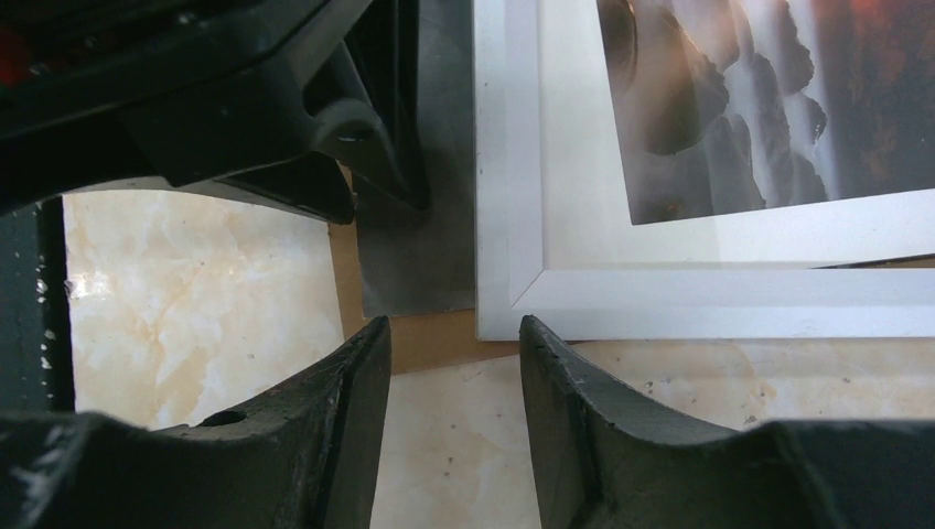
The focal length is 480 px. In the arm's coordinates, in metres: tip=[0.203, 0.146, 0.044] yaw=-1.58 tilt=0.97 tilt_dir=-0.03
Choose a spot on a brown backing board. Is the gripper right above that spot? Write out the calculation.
Brown backing board: at (441, 336)
Going straight down, the gripper lands at: (454, 330)
Offset right in the picture ≈ -0.005 m
Offset up in the picture ≈ -0.002 m
Picture right, in the arm's axes = (cos(yaw), sin(yaw)) = (cos(-1.58), sin(-1.58)) = (-0.009, -1.000)
Picture up, in the arm's axes = (-sin(yaw), cos(yaw)) = (1.000, -0.009)
Move = offset right × picture right + offset up × picture up = -0.005 × (-0.009, -1.000) + (-0.002) × (1.000, -0.009) = (-0.002, 0.005) m
Goal = tip + move = (0.203, 0.146) + (-0.002, 0.005) = (0.201, 0.151) m
Length of the move = √((-0.002)² + 0.005²) = 0.005 m
Lined up (within 0.02 m)? 0.005 < 0.02, so yes
